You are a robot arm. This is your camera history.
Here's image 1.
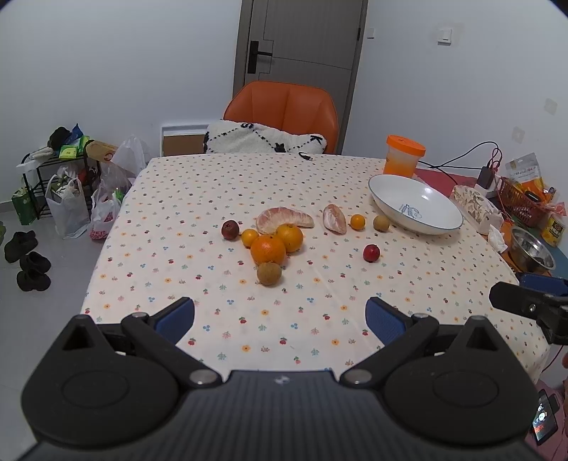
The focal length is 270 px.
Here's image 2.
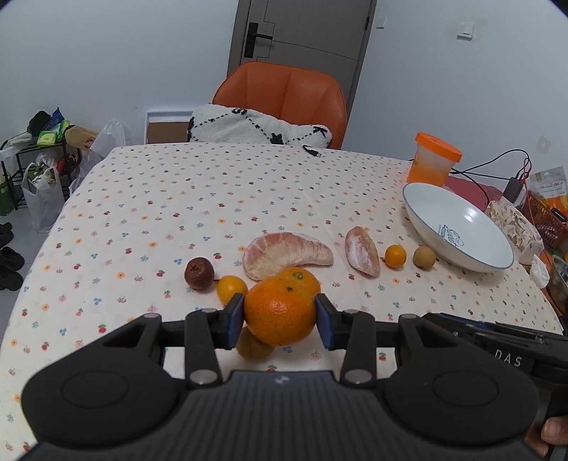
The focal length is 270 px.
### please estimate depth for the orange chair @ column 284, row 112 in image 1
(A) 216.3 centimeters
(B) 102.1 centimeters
B

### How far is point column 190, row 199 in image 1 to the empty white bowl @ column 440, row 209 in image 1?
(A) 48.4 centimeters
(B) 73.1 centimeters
A

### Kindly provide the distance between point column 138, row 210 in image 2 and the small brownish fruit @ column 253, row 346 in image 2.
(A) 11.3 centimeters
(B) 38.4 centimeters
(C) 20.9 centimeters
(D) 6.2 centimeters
C

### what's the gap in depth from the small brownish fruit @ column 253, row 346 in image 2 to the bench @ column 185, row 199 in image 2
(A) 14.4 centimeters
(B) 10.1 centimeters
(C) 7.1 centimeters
A

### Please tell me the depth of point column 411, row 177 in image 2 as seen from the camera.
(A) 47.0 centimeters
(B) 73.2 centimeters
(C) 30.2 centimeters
A

